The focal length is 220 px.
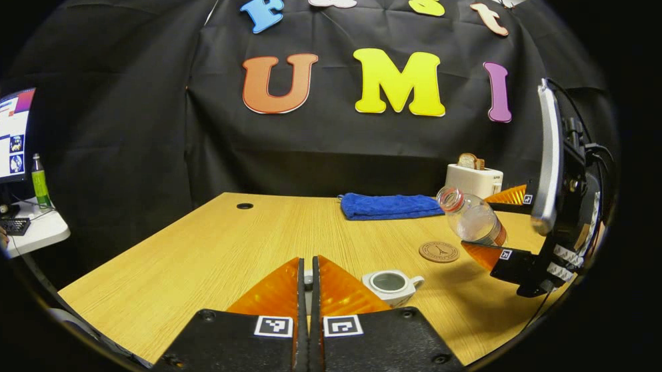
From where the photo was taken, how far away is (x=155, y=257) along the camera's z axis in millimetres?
271

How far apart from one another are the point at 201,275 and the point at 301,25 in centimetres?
103.8

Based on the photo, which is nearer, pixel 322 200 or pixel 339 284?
pixel 339 284

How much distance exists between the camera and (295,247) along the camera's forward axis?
1.360 feet

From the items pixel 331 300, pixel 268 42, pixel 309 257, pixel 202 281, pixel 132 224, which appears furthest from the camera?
pixel 268 42

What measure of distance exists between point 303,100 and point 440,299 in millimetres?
765

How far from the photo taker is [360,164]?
2.415ft

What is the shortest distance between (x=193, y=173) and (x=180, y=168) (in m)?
0.066

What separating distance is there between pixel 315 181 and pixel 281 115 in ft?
0.991

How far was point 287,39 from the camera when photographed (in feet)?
2.239

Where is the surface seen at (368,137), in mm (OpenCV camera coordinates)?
(132, -191, 715)

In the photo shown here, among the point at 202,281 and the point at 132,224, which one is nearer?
the point at 202,281

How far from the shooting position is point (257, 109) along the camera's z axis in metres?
0.722

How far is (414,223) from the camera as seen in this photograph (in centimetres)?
55.1

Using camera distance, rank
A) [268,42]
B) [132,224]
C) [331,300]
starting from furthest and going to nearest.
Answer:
[268,42]
[132,224]
[331,300]

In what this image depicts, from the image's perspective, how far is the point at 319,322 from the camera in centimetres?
7.5

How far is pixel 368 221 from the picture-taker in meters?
0.570

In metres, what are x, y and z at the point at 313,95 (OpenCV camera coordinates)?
(-0.057, -0.374, 0.708)

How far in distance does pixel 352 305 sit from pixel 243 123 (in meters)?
0.800

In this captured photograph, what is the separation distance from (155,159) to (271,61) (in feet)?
2.140

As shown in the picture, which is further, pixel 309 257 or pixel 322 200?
pixel 322 200

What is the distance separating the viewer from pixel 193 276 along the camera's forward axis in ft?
0.853

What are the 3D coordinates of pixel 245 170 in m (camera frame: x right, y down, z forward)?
(-0.332, -0.066, 0.774)
